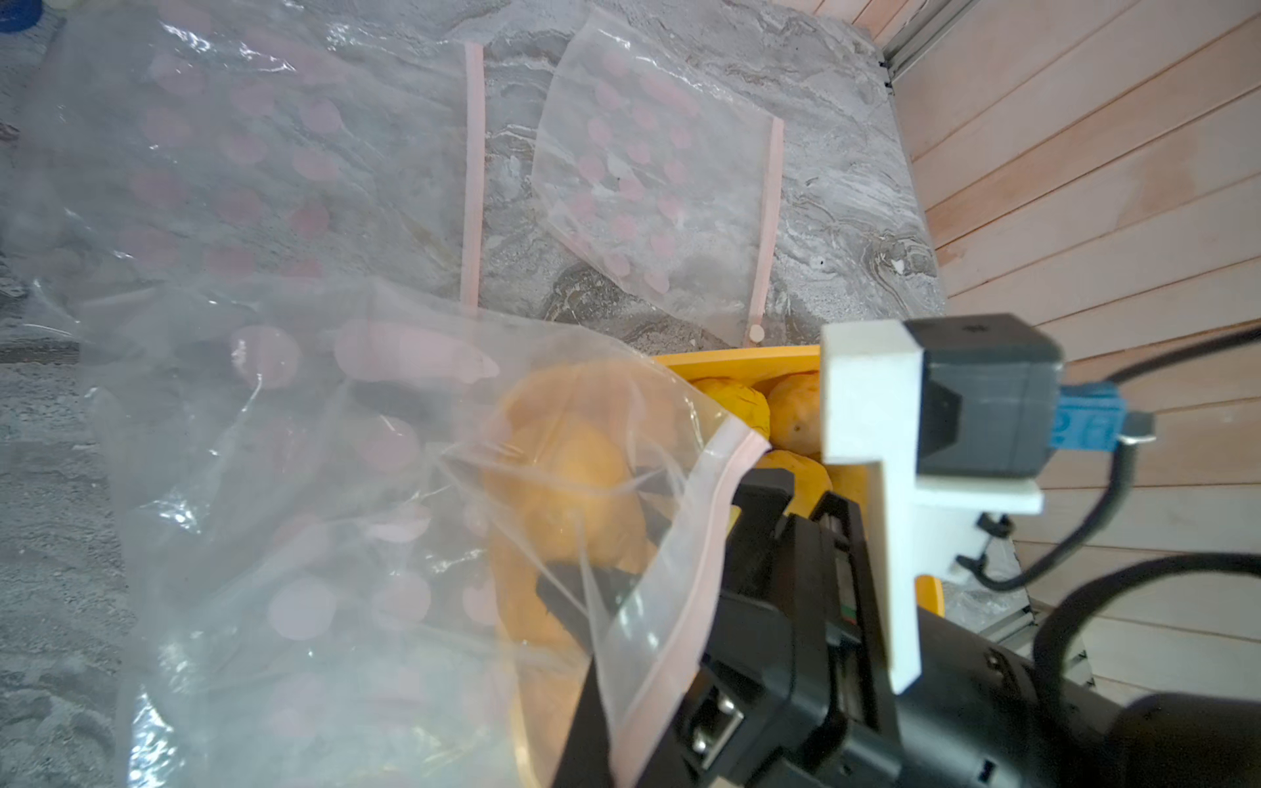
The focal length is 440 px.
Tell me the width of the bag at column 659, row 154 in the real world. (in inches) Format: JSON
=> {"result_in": 9.5}
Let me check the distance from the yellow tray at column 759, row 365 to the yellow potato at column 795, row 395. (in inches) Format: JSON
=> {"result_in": 2.0}
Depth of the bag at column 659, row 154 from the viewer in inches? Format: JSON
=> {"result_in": 16.2}
